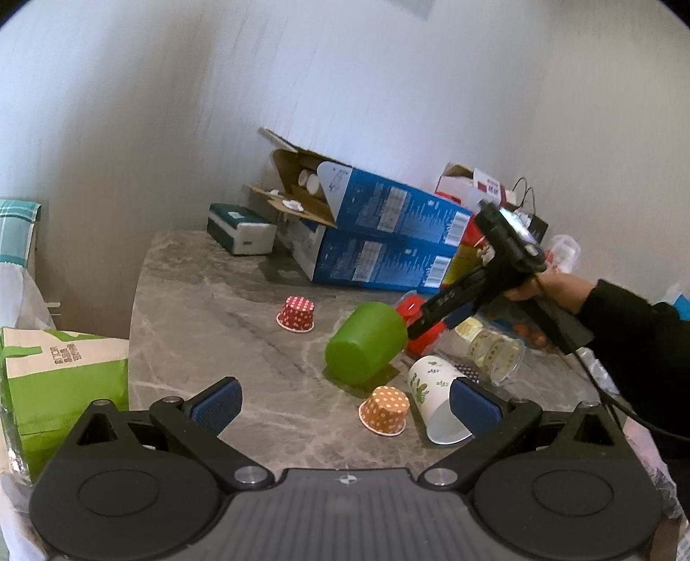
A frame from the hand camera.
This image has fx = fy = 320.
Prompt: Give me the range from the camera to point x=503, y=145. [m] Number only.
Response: 0.942

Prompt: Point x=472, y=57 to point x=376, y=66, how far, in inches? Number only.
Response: 14.5

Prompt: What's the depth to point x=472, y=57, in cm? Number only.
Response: 70.8

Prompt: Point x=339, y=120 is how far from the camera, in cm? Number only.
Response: 66.7

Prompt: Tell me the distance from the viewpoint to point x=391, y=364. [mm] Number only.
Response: 402

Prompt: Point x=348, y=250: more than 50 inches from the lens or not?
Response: No.

